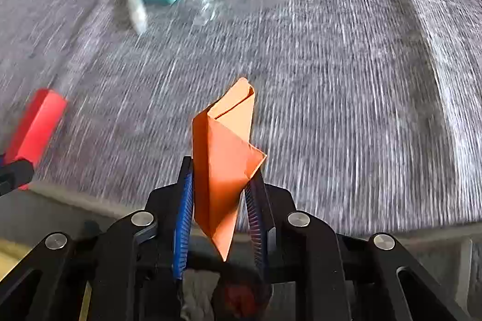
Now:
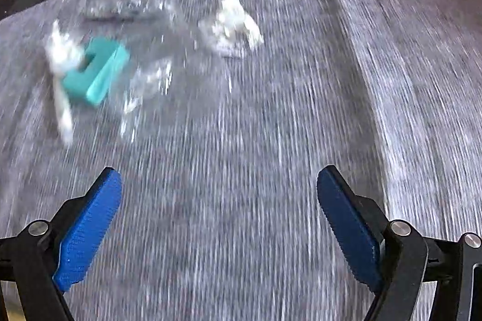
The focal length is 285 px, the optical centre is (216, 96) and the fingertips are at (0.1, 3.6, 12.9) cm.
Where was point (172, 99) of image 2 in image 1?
out of view
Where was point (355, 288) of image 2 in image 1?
[419, 148]
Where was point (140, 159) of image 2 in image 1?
[216, 38]
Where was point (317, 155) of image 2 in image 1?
[375, 40]
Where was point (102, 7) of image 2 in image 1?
out of view
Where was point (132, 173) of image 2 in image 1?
[208, 49]
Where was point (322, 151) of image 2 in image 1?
[378, 37]
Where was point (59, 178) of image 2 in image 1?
[128, 60]
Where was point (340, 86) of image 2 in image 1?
out of view
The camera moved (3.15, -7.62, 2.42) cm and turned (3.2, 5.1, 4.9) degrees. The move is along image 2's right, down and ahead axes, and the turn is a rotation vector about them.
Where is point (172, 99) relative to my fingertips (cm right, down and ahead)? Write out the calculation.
In image 1: out of view, so can't triangulate
Estimated depth ≈ 21.5 cm
Right of the camera = (x − centre x) × depth ÷ focal length = (172 − 216) × 21.5 ÷ 285 = -3.3 cm
Down from the camera = (y − centre y) × depth ÷ focal length = (99 − 96) × 21.5 ÷ 285 = 0.2 cm
From the fingertips = (right, down, depth) − fingertips = (-3.3, 0.2, 21.5) − (0.1, 3.6, 12.9) = (-3.4, -3.4, 8.6) cm
Between the fingers? no
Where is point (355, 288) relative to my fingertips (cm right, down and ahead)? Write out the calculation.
In image 1: (419, 148)
Lens distortion: too large to triangulate
Estimated depth ≈ 11.5 cm
Right of the camera ≈ 7.5 cm
Down from the camera ≈ 10.5 cm
From the fingertips = (right, down, depth) − fingertips = (7.5, 10.5, 11.5) − (0.1, 3.6, 12.9) = (7.4, 6.9, -1.4) cm
Between the fingers? no
